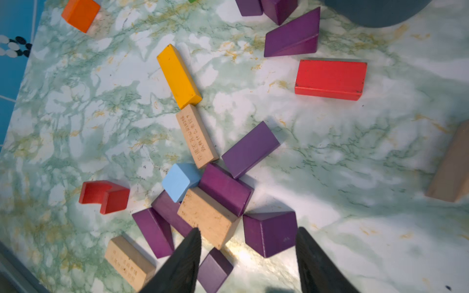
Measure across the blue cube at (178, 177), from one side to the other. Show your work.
True span ≈ 3.1 cm
Edge pixels: (170, 169), (189, 188)
Apparent span = √((189 − 170)² + (188 − 169)²) = 27 px
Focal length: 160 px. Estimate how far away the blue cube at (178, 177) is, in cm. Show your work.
Distance = focal length × true span ÷ apparent span = 160 × 3.1 ÷ 27 = 18.4 cm
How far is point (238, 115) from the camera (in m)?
0.199
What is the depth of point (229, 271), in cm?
17.0
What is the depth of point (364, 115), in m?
0.158
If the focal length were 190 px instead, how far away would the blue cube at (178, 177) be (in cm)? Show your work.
Distance = focal length × true span ÷ apparent span = 190 × 3.1 ÷ 27 = 21.8 cm
